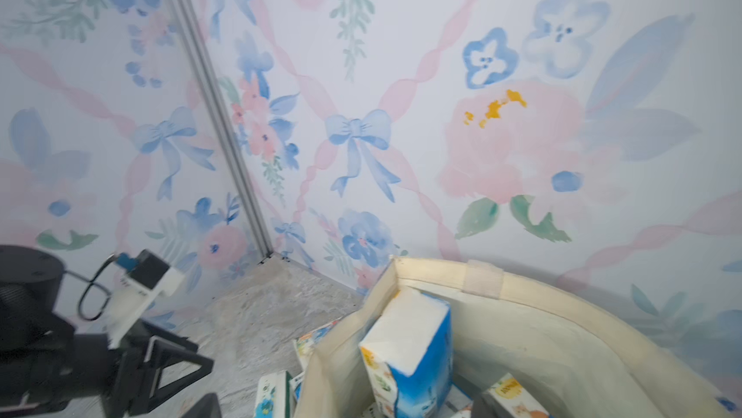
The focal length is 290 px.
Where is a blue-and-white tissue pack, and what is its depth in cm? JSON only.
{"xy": [406, 344], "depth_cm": 29.4}
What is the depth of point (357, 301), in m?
0.714
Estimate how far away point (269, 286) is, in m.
0.799
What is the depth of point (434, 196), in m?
0.491
